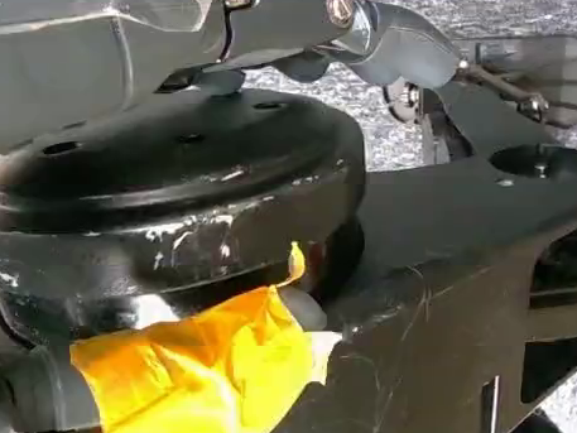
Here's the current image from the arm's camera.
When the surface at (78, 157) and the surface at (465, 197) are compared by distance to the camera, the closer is the surface at (78, 157).
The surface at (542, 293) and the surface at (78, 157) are 174 mm apart.
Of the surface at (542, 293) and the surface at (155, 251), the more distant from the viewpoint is the surface at (542, 293).
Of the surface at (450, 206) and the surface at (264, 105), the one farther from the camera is the surface at (450, 206).
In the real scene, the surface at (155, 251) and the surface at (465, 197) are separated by 135 mm, point to point.
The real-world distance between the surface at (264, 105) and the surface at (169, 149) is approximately 39 mm.
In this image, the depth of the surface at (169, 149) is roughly 135 mm.
